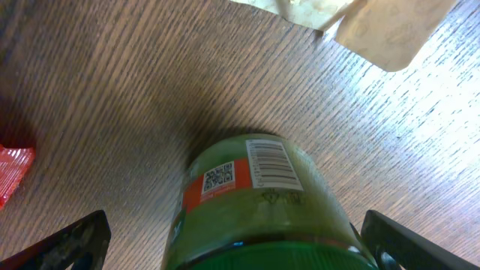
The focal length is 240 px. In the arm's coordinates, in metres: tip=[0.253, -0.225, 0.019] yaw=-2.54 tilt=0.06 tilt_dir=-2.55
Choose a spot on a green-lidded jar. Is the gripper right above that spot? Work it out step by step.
Green-lidded jar: pixel (260, 220)
Going straight down, the gripper lands at: (234, 179)
Error right in the picture ≈ 0.005 m
Error up in the picture ≈ 0.026 m (measured parallel to the ground, though from here the point appears below the landing spot)
Picture right, in the arm's axes = (cos(yaw), sin(yaw)) = (cos(-2.54), sin(-2.54)) = (-0.824, -0.566)
Picture up, in the arm's axes = (-sin(yaw), cos(yaw)) = (0.566, -0.824)
Move = error right * picture right + error up * picture up = 0.005 * (-0.824, -0.566) + 0.026 * (0.566, -0.824) = (0.011, -0.024) m
New position = tip + move = (0.253, -0.225) + (0.011, -0.024) = (0.264, -0.249) m
Distance to move = sqrt(0.011^2 + (-0.024)^2) = 0.026 m
Lined up (within 0.02 m)? 0.026 >= 0.02, so no
